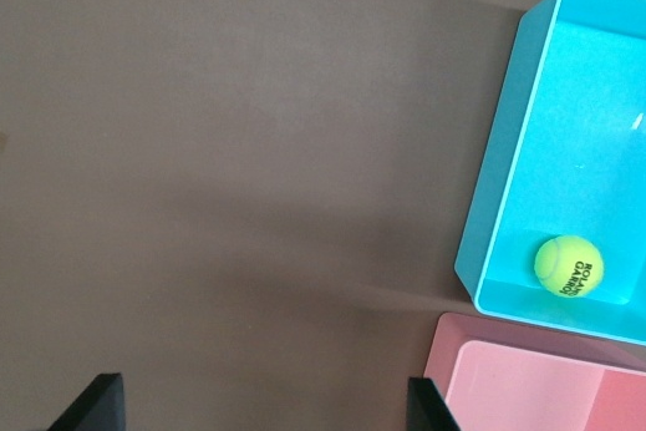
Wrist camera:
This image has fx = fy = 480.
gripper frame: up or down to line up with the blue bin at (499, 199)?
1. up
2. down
1
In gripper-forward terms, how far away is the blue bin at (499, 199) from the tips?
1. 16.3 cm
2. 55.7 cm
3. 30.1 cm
3
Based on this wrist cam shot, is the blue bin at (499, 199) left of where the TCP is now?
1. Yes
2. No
2
